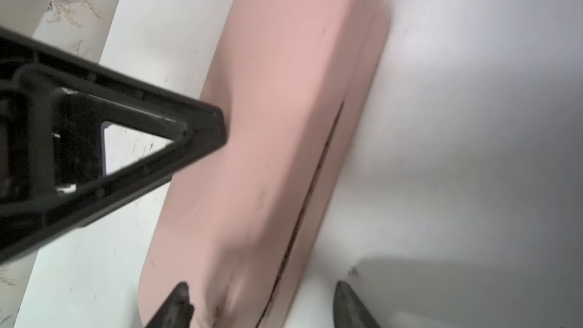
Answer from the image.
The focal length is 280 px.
Relative to where the jaws point in the wrist view, the case at x=287, y=104 is 5.5 centimeters up.
The approach depth from the fingertips to the case at x=287, y=104 is about 2.6 centimeters.
To bring the tool in line with the case at x=287, y=104, nudge it right.
